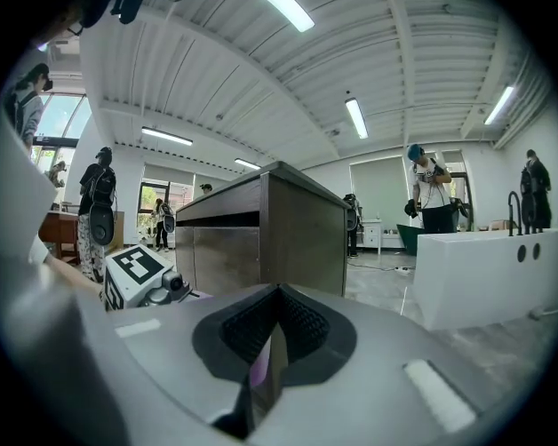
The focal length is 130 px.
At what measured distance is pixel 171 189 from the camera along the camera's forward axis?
379.9 centimetres

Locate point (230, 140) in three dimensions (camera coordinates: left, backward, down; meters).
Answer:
(1.265, -3.058, -2.133)

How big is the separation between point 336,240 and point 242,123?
326.1 cm

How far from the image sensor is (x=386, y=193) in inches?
122.64

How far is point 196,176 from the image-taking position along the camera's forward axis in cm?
441.1

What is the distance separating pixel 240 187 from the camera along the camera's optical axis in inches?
9.15

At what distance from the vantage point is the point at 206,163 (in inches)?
175.24

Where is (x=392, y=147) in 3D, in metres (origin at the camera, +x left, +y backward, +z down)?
(-3.261, -2.859, -2.132)

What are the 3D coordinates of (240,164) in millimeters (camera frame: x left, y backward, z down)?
(1455, -4707, -2182)

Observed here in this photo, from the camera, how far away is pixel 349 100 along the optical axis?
151.0 centimetres

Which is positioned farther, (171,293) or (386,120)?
(386,120)

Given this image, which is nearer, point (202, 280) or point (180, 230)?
point (202, 280)

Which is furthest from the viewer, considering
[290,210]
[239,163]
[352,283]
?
[239,163]

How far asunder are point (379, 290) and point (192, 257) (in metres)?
1.674

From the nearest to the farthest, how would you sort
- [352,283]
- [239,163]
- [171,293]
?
[171,293]
[352,283]
[239,163]

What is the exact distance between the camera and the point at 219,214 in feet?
0.932

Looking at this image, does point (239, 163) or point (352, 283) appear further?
point (239, 163)

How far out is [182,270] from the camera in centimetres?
55.7

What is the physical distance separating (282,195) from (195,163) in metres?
5.366

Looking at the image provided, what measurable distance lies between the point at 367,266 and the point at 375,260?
0.430 m

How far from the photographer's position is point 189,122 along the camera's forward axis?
87.65 inches

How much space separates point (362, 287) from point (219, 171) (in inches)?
222.07

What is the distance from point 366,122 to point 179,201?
232.82 inches
